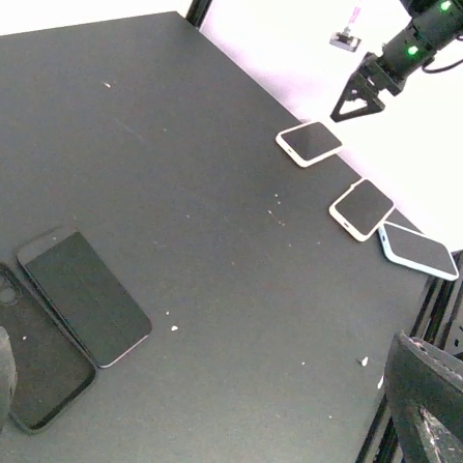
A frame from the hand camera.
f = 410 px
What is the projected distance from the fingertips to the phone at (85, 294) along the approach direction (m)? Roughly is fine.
0.26

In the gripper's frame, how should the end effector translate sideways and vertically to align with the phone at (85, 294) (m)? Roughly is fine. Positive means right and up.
-0.12, -0.17

